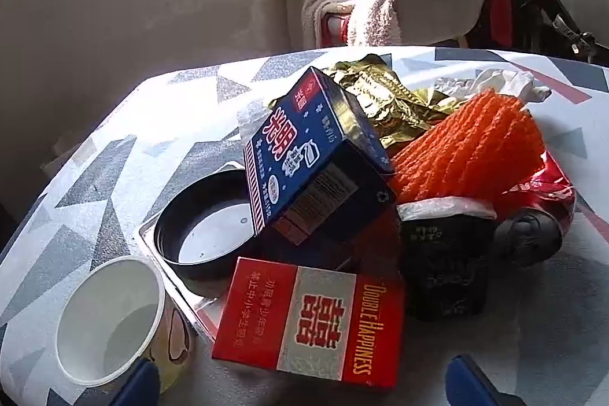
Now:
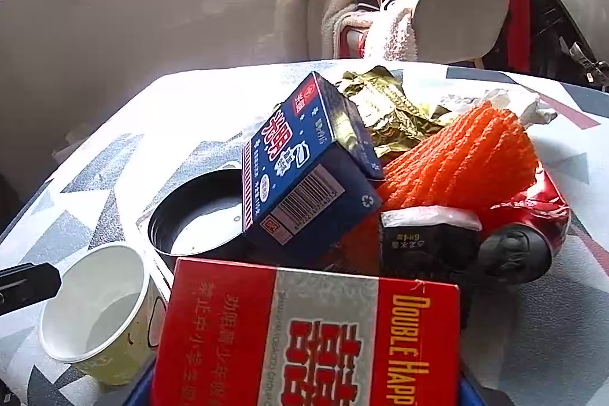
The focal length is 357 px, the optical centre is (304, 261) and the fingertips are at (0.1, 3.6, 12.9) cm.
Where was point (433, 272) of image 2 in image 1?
[451, 261]
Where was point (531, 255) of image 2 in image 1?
[542, 237]
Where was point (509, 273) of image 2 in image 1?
[523, 256]
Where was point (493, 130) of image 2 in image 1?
[502, 119]
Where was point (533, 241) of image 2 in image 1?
[543, 223]
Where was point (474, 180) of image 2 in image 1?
[486, 169]
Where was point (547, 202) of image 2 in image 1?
[552, 183]
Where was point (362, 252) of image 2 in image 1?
[380, 246]
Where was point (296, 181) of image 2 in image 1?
[307, 181]
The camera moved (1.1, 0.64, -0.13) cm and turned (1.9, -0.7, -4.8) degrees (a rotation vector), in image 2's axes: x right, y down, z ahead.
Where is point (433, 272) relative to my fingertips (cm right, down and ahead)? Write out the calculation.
Same point in image 1: (451, 261)
Lens distortion: too large to triangulate
Depth by eye ≈ 16.2 cm
Right of the camera ≈ 6.1 cm
Down from the camera ≈ 0.5 cm
Offset = (right, down, depth) - fingertips = (6.1, 0.5, 16.2) - (0.1, 3.6, 12.9) = (6.0, -3.1, 3.3) cm
Would the fingertips close on that exact spot? no
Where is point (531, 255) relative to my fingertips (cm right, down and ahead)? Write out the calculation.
Same point in image 1: (542, 237)
Lens distortion: too large to triangulate
Depth by eye ≈ 16.4 cm
Right of the camera ≈ 12.2 cm
Down from the camera ≈ -0.3 cm
Offset = (right, down, depth) - fingertips = (12.2, -0.3, 16.4) - (0.1, 3.6, 12.9) = (12.1, -3.9, 3.5) cm
Would the fingertips close on that exact spot? no
